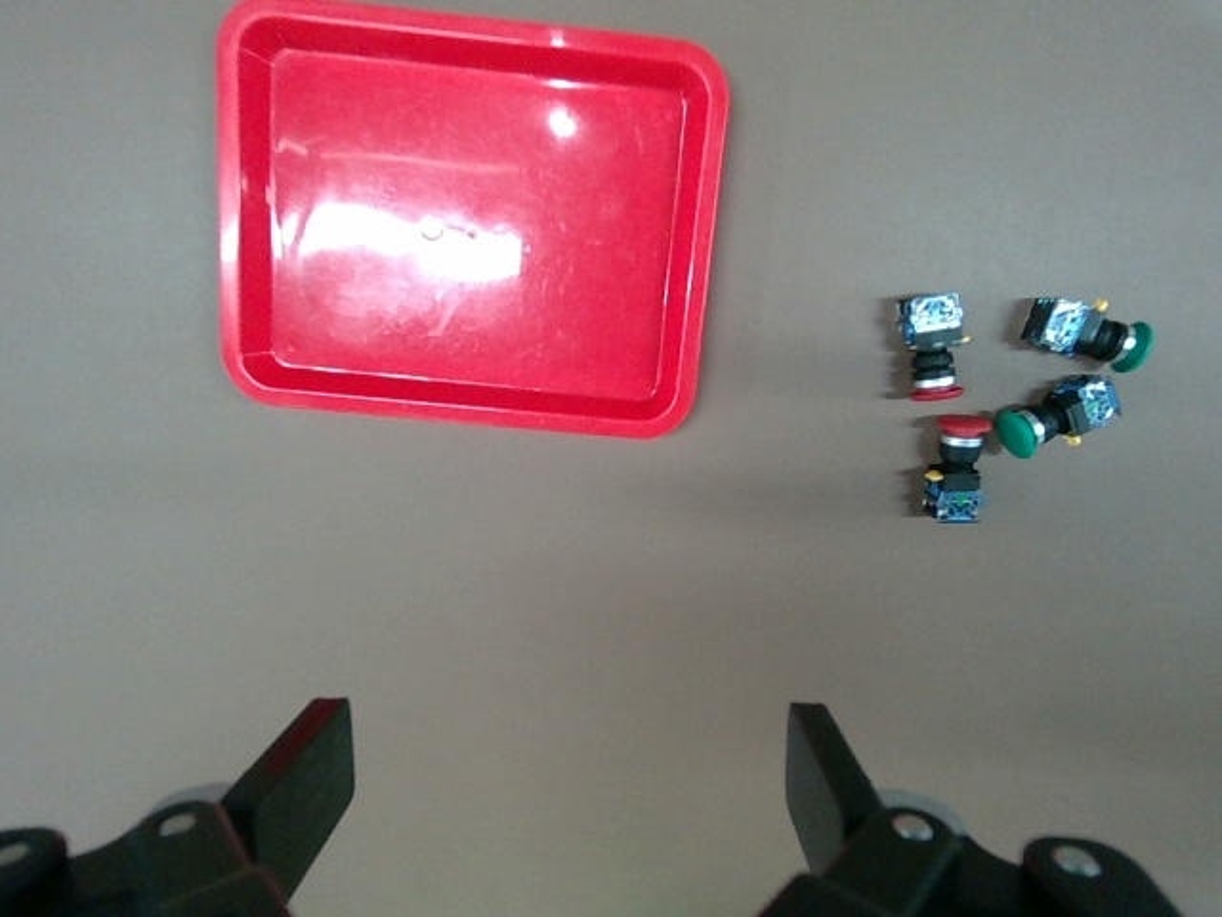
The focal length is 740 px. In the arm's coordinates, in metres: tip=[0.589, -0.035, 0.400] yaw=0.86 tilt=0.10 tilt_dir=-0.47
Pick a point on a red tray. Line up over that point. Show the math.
Red tray: pixel (468, 205)
Where the gripper would land: (591, 450)
Offset right in the picture ≈ -0.082 m
Offset up in the picture ≈ 0.178 m
Picture right, in the arm's axes = (cos(yaw), sin(yaw)) = (cos(0.86), sin(0.86)) = (0.652, 0.758)
Picture up, in the arm's axes = (-sin(yaw), cos(yaw)) = (-0.758, 0.652)
Move = offset right × picture right + offset up × picture up = -0.082 × (0.652, 0.758) + 0.178 × (-0.758, 0.652) = (-0.188, 0.054) m
New position = tip + move = (0.589, -0.035) + (-0.188, 0.054) = (0.401, 0.019) m
Length of the move = √((-0.188)² + 0.054²) = 0.196 m
Already lined up (within 0.02 m)? 0.196 ≥ 0.02, so no
